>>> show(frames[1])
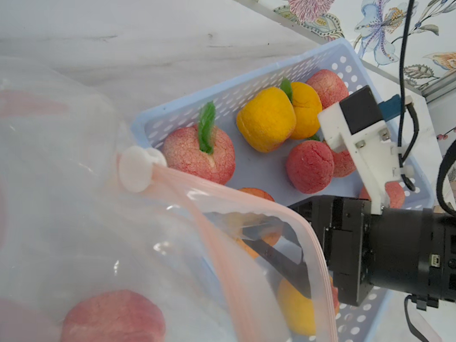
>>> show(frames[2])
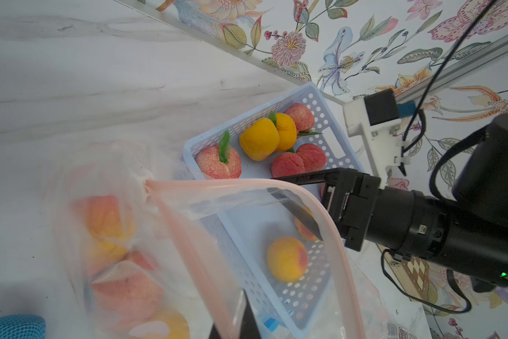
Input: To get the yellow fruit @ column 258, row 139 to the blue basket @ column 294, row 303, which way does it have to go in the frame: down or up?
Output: down
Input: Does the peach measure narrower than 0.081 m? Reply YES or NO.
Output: YES
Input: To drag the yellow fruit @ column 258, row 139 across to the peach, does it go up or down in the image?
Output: down
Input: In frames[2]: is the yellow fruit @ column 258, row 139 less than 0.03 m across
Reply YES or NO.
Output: NO
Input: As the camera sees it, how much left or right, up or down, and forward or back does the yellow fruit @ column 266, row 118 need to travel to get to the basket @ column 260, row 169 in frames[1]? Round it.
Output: left: 0.01 m, down: 0.05 m, forward: 0.05 m
